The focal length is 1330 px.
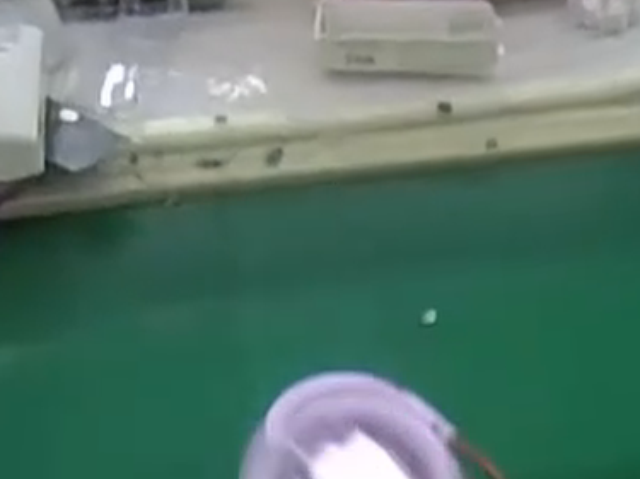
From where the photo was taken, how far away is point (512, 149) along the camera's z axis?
74.4cm

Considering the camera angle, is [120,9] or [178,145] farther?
[120,9]

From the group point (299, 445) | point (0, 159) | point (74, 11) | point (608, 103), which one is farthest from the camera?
point (74, 11)

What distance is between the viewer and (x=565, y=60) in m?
0.778

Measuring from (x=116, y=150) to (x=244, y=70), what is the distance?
0.332 ft

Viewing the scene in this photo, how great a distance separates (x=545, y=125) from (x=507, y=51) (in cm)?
5.1

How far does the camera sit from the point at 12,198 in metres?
0.698

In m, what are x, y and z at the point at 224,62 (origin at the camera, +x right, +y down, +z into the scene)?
(-0.056, -0.104, 0.781)

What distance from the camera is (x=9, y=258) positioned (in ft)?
2.309

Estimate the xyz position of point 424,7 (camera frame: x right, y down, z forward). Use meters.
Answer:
(0.062, -0.138, 0.789)

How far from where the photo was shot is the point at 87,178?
2.329ft

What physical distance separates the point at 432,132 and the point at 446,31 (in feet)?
0.244

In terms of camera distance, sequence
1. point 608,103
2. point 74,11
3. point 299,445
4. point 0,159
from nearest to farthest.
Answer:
point 299,445 < point 0,159 < point 608,103 < point 74,11

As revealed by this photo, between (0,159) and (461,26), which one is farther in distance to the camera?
(461,26)

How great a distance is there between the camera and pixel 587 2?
2.683ft

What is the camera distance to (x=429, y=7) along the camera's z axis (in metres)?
0.791

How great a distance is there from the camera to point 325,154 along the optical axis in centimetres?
73.5

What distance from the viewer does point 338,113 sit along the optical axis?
745 millimetres

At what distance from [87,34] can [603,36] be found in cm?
31.1

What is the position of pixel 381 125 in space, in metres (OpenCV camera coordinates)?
(0.034, -0.064, 0.739)

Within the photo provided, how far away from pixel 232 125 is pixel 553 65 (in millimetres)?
192

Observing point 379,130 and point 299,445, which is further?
point 379,130

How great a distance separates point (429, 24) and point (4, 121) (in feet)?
0.824
